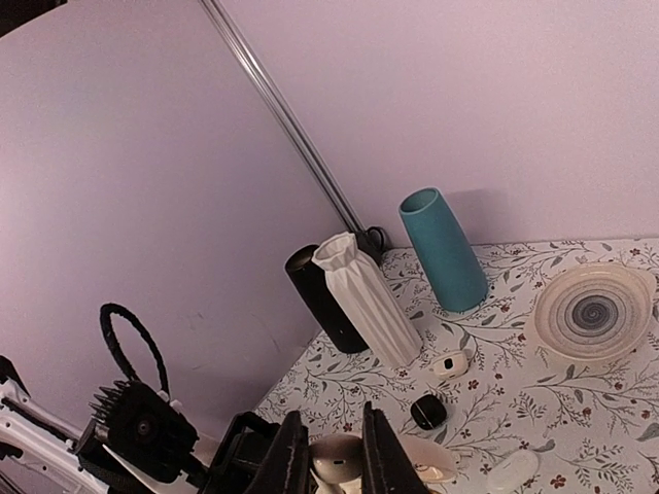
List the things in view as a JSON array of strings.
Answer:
["teal vase", "white ridged vase", "black cylindrical container", "round plate with a swirl pattern", "small black rounded object", "small white rounded object with a dark mark", "white oval object", "cream rounded object by the gripper", "black gripper fingers", "black cable", "metal pole", "floral-patterned surface", "wall"]
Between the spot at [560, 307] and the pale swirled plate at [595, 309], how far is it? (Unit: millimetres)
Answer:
about 58 mm
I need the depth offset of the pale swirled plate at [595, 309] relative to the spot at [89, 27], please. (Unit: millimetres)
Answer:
about -109 mm
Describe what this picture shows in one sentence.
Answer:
A black robot gripper reaches over a surface with a leafy floral pattern, where three tall vase-like containers, a round swirled plate and a few small rounded objects sit in front of a plain wall.
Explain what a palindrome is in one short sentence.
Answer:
A palindrome is a word or phrase that reads the same forwards and backwards, such as "level".
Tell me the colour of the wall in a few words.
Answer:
Pale pinkish lilac
